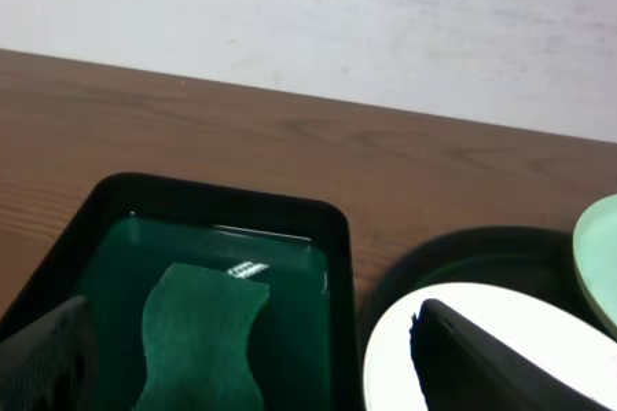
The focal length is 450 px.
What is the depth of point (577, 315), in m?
0.321
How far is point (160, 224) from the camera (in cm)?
35.7
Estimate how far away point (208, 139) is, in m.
0.483
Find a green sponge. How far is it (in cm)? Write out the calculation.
Pixel: (202, 308)
Endpoints: (144, 336), (247, 341)
Size in pixels = √((247 − 144)² + (341 − 336)²) = 103 px
Actual size ≈ 5.7 cm
Depth = focal length × actual size ÷ size in pixels = 450 × 5.7 ÷ 103 = 24.9 cm
